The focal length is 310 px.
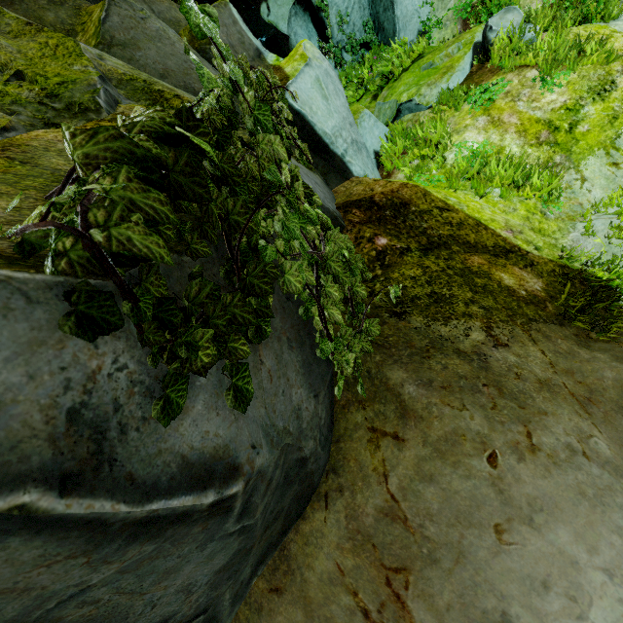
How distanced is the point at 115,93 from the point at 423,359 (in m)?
3.04

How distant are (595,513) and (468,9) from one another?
421 inches

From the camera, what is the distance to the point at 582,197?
15.2ft

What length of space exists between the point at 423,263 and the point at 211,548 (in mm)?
2558

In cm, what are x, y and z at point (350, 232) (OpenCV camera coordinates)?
(40, -80, 315)

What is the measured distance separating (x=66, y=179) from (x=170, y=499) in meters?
1.04

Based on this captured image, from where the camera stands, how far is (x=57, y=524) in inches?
28.1

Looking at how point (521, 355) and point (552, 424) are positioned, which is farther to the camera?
point (521, 355)

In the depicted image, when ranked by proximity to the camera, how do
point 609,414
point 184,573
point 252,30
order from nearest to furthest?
point 184,573
point 609,414
point 252,30

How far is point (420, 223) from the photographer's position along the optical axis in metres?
3.48

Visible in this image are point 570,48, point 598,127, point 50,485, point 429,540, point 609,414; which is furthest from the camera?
point 570,48

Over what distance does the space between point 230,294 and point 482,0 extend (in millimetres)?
10702

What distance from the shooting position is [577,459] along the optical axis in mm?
2197

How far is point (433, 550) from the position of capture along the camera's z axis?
1898mm

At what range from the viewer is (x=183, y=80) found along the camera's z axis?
356 cm

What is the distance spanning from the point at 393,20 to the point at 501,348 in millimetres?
10292

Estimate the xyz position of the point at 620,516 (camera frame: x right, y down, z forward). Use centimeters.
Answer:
(215, 142, 216)

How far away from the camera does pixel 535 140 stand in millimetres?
4945

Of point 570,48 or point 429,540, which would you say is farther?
point 570,48

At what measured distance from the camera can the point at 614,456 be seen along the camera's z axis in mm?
2309

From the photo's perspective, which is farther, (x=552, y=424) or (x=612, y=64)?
(x=612, y=64)

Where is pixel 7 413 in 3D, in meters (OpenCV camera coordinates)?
(-0.65, 0.22, 0.66)

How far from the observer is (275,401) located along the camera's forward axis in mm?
1469
